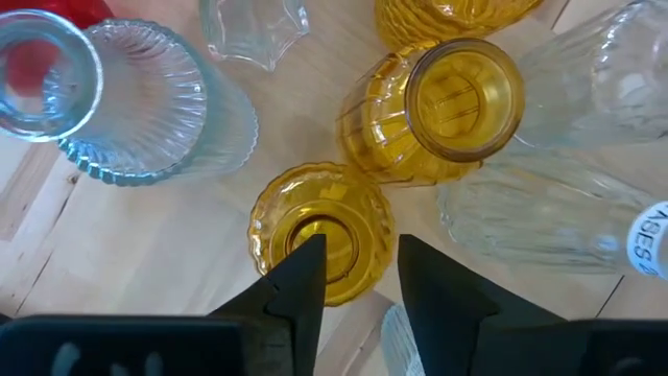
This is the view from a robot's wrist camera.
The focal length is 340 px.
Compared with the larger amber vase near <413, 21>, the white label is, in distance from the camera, closer.
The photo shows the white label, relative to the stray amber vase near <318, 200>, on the right.
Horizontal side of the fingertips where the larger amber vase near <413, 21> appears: right
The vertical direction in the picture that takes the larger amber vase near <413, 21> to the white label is down.
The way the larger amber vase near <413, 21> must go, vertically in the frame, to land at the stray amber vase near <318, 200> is down.
